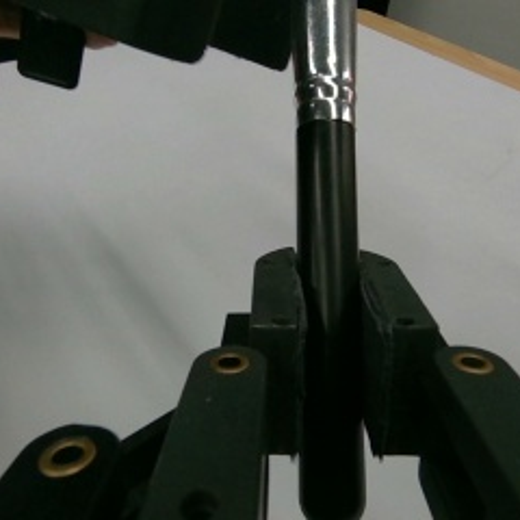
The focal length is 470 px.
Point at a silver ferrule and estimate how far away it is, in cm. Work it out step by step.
Pixel: (323, 29)
Edges: (293, 61), (354, 61)
Size in pixels = 354 - 293 = 61 px
Actual size ~ 1.0 cm
Distance from the camera = focal length * actual size / size in pixels = 470 * 1.0 / 61 = 7.7 cm
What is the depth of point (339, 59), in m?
0.079
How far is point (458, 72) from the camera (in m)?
0.446
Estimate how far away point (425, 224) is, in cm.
28.4
